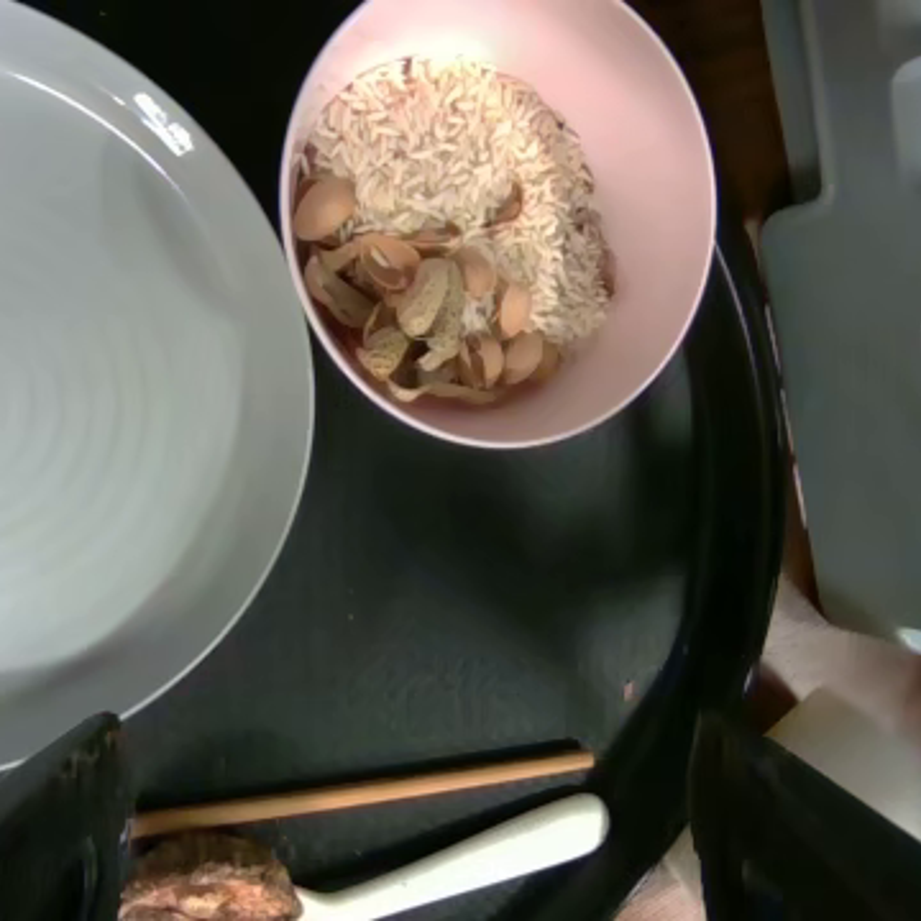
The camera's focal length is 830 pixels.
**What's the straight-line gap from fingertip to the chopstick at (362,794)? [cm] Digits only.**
18.9

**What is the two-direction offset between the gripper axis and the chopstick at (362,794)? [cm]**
left 1.7 / down 14.2

